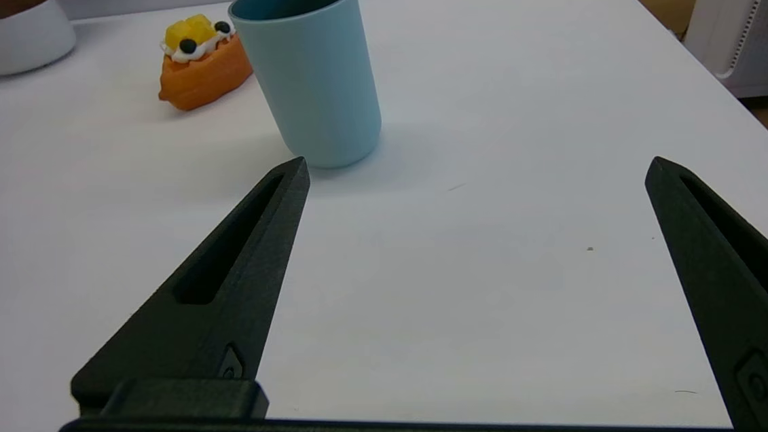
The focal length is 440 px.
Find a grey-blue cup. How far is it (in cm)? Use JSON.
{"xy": [308, 68], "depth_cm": 28.9}
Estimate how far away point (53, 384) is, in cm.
24.1
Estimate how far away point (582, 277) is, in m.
0.261
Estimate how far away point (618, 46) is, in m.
0.465
